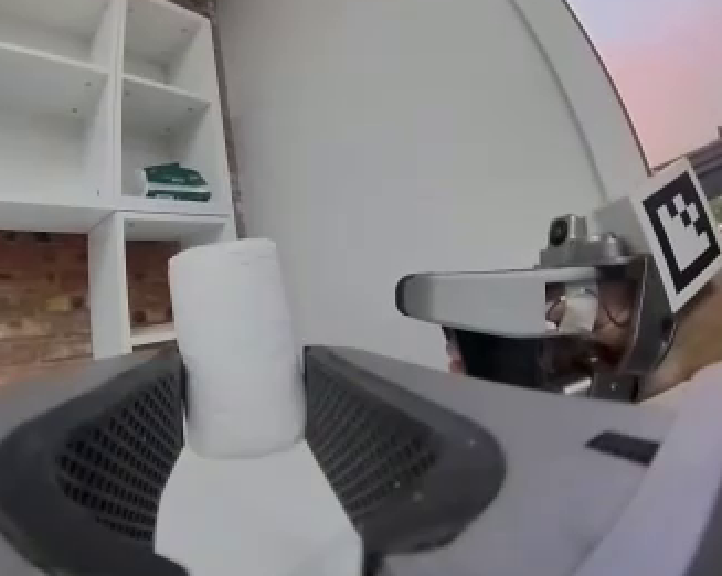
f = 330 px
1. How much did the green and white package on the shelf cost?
I can't tell what it cost from the photo.
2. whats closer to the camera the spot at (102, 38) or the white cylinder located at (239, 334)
white cylinder located at (239, 334)
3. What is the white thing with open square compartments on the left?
A shelving unit
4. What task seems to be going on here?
A gripper seems to be holding up a white roll that looks like paper towel.
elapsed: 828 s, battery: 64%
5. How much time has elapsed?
828 seconds have elapsed.
